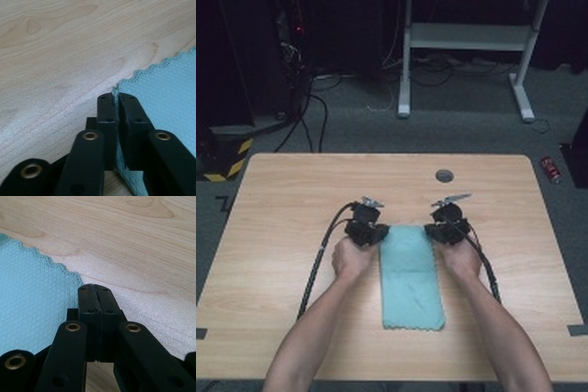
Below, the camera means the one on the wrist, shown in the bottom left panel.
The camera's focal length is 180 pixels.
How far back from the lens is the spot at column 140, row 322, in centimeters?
11.0 centimeters
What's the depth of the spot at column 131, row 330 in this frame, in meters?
0.071 meters
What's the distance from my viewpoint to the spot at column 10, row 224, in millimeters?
141 millimeters
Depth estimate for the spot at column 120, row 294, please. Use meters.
0.117 meters
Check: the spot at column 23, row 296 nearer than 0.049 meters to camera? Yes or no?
No
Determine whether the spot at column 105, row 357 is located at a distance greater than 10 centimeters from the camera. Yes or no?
No
